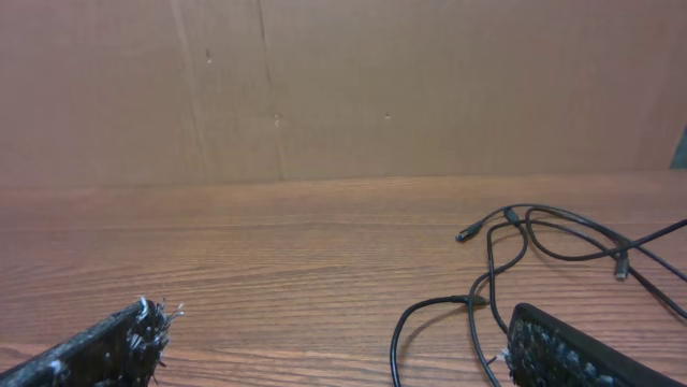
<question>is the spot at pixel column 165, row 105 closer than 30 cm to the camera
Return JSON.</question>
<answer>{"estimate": false}</answer>
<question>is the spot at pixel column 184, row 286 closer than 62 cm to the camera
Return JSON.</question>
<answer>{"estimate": true}</answer>
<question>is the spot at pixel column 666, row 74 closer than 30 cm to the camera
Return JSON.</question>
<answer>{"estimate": false}</answer>
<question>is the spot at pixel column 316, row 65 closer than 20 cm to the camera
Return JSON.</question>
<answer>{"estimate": false}</answer>
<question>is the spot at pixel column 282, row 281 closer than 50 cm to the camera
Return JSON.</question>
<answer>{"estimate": true}</answer>
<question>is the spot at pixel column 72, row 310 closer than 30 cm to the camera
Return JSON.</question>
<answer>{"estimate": false}</answer>
